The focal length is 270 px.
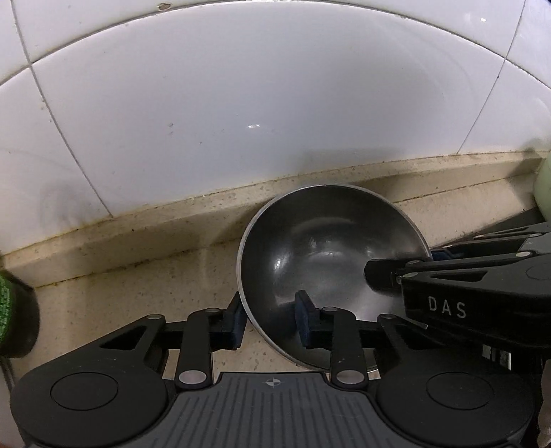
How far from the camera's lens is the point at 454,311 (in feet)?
0.236

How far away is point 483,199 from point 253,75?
0.308 meters

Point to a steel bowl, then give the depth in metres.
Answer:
(331, 252), 0.165 metres

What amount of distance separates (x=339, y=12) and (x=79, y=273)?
0.267 metres

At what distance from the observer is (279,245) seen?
0.517 ft

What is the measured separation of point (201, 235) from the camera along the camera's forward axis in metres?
0.198

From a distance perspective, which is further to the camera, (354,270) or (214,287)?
(214,287)

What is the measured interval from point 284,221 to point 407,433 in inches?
5.15

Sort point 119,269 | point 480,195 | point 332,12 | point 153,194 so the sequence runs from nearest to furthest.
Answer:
point 332,12, point 153,194, point 119,269, point 480,195

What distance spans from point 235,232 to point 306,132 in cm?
9.4

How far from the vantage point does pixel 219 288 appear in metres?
0.193

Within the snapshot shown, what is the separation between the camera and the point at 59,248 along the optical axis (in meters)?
0.159

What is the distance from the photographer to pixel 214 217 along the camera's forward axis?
0.613ft

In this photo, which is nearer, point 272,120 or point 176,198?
point 272,120

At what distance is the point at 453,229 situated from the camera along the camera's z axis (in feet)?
0.755

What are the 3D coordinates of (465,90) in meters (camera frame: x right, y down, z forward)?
(0.157, -0.112, 0.158)

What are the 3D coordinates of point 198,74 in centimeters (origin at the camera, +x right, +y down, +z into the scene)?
(-3.7, -7.4, 11.3)

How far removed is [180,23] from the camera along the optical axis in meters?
0.088
